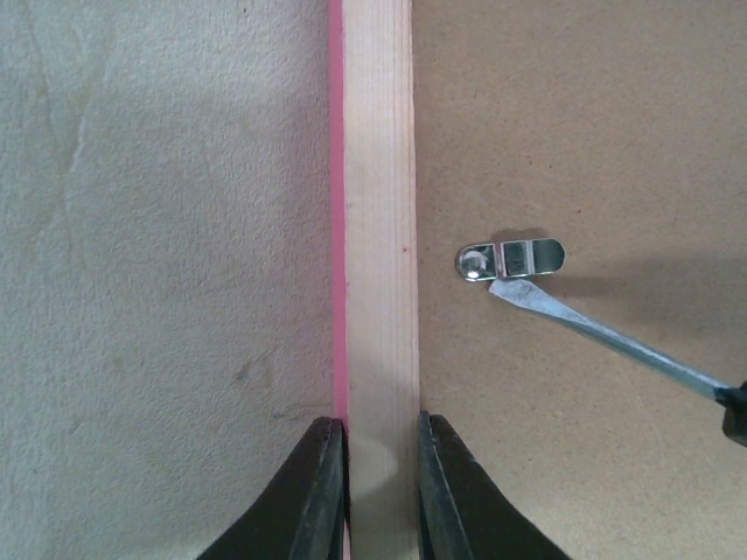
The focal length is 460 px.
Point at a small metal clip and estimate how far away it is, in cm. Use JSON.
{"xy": [528, 257], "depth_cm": 9.9}
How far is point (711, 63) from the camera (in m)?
0.114
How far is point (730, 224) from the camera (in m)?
0.115
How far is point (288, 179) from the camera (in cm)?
10.1
